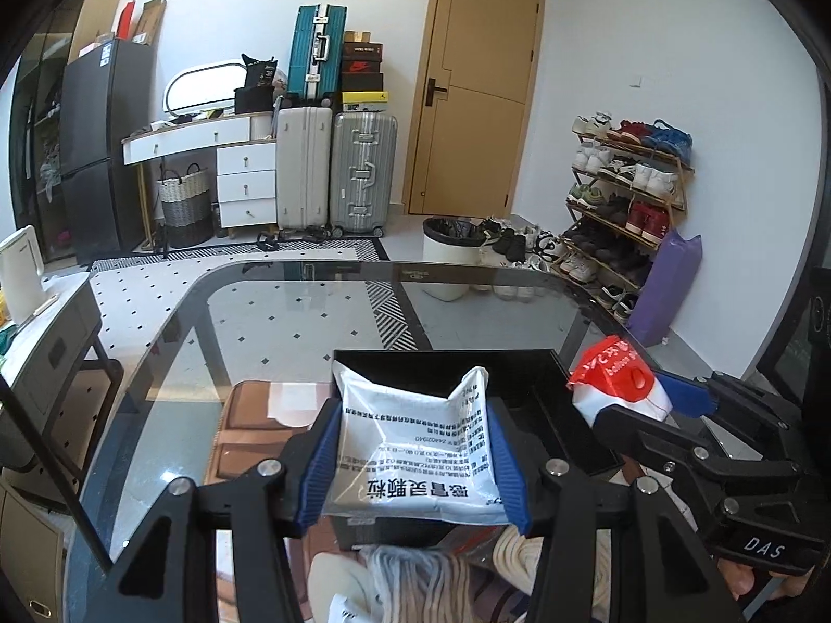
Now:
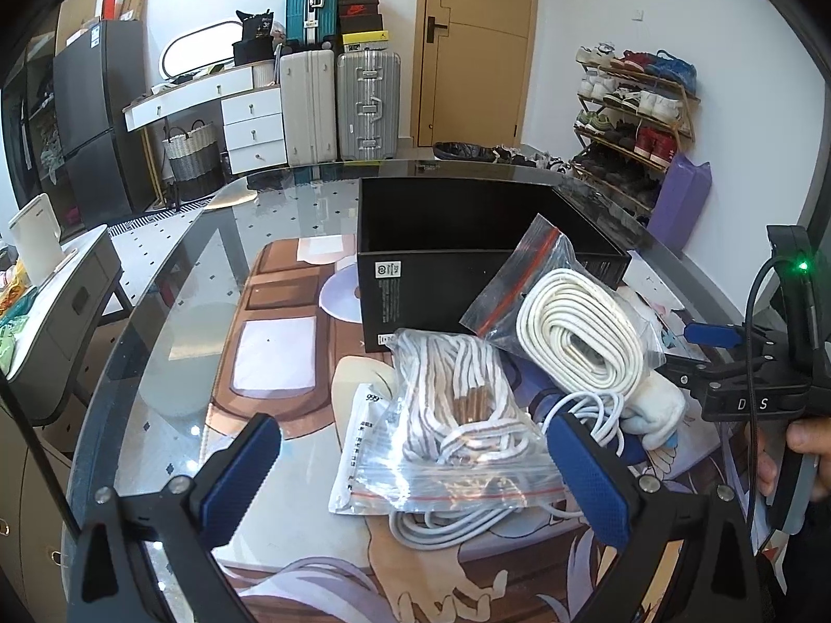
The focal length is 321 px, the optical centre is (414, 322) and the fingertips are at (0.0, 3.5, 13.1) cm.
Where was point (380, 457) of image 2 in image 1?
out of view
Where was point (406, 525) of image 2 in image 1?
out of view
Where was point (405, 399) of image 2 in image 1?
out of view
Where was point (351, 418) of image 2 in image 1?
out of view
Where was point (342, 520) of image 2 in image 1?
out of view
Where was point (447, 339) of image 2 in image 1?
[419, 565]
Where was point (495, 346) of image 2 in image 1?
[469, 560]
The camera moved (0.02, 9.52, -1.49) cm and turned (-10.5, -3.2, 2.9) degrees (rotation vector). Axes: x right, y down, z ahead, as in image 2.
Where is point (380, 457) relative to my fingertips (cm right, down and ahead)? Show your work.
In image 1: out of view, so can't triangulate
Estimated depth ≈ 11.2 cm
Right of the camera ≈ -1.3 cm
Down from the camera ≈ 5.0 cm
From the fingertips = (right, down, depth) − fingertips = (-1.3, 5.0, 11.2) − (0.0, 3.5, 13.1) = (-1.3, 1.5, -1.9) cm
Between the fingers? maybe
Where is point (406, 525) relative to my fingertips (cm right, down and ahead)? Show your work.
In image 1: out of view, so can't triangulate
Estimated depth ≈ 12.0 cm
Right of the camera ≈ -0.4 cm
Down from the camera ≈ 8.9 cm
From the fingertips = (right, down, depth) − fingertips = (-0.4, 8.9, 12.0) − (0.0, 3.5, 13.1) = (-0.4, 5.4, -1.1) cm
Between the fingers? no
